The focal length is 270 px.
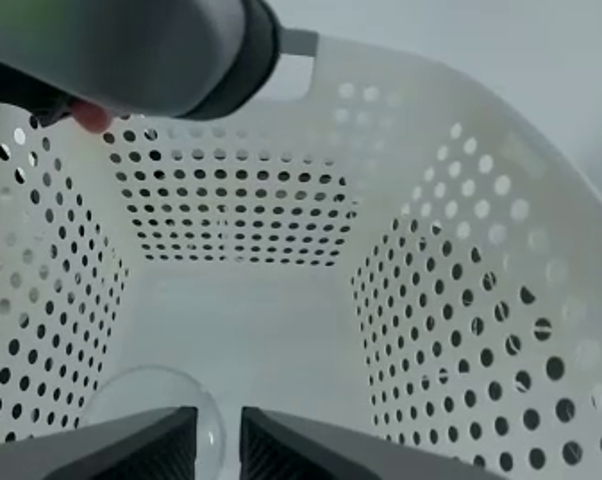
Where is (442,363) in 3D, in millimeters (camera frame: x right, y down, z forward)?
(84, 66, 144)

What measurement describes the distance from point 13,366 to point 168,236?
0.518 ft

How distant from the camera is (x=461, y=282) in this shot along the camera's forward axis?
0.470 feet

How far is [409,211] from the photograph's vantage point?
0.20 metres

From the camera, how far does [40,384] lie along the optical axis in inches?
3.67

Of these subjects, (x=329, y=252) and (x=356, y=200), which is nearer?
(x=356, y=200)

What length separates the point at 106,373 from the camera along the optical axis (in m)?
0.17

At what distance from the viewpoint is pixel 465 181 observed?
149mm

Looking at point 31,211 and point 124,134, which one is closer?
point 31,211

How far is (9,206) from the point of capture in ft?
0.28

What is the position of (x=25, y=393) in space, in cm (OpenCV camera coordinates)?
(-14.1, 7.9, 8.0)

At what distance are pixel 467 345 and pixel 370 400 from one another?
109mm

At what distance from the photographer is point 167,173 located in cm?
17.5

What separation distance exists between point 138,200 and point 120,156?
0.131ft

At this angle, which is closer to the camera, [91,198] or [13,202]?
[13,202]

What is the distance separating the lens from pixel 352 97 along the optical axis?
6.50 inches

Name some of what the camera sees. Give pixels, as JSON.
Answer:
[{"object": "cup", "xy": [158, 400]}]

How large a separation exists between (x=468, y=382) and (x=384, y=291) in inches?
3.86
